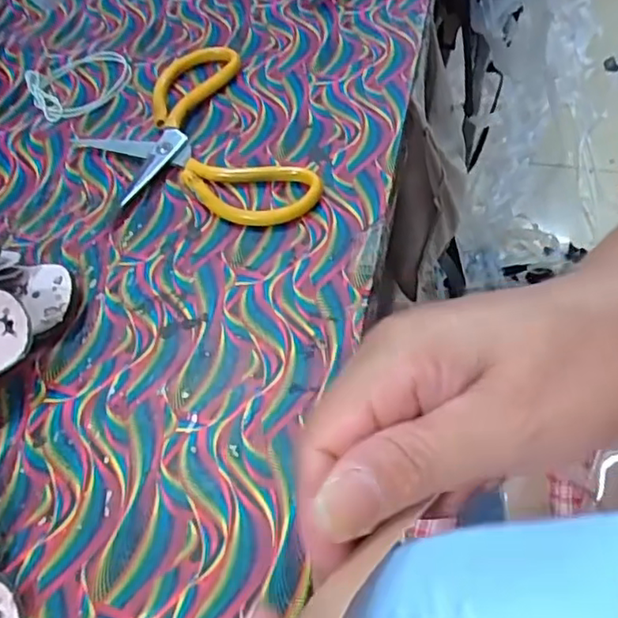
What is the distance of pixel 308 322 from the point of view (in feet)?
1.193

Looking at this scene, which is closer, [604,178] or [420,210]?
[420,210]

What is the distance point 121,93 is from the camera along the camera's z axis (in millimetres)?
500

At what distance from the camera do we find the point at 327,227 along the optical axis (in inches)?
16.08

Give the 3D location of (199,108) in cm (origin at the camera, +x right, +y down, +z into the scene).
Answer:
(-8.5, -15.6, 47.4)

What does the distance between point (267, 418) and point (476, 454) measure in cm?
17.8

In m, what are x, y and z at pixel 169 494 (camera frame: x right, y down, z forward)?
(-0.072, 0.096, 0.314)

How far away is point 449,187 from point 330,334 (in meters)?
0.308

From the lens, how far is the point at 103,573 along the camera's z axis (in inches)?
11.62

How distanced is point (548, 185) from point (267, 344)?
118.0 centimetres

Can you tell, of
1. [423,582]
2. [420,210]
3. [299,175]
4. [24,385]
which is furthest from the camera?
[420,210]

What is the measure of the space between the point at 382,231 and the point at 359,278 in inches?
1.64

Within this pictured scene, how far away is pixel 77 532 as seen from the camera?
0.306 meters

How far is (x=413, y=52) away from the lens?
0.512 m

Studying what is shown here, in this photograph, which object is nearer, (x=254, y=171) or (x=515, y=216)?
(x=254, y=171)

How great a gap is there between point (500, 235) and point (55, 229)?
3.320 ft

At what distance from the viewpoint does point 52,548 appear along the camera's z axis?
0.992 feet

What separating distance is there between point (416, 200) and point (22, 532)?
44.4 centimetres

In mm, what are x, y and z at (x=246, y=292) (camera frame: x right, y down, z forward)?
(-39, -11, 382)

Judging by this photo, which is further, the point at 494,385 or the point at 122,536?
the point at 122,536

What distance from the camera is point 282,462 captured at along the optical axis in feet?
1.041

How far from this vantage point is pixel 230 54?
504 mm

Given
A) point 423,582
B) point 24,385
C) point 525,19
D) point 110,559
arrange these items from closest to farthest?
1. point 423,582
2. point 110,559
3. point 24,385
4. point 525,19
